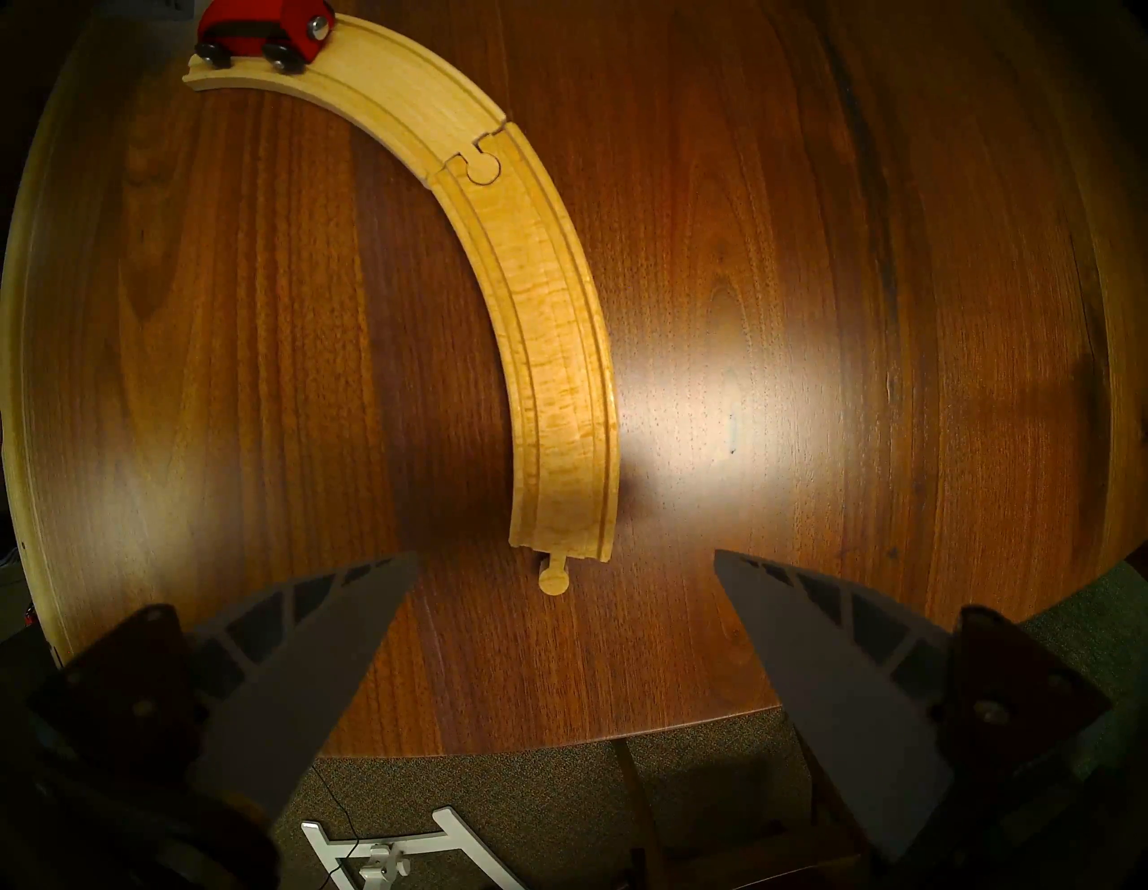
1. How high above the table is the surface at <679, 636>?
Its height is 0.0 centimeters.
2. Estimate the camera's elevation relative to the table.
It's 17.3 centimeters up.
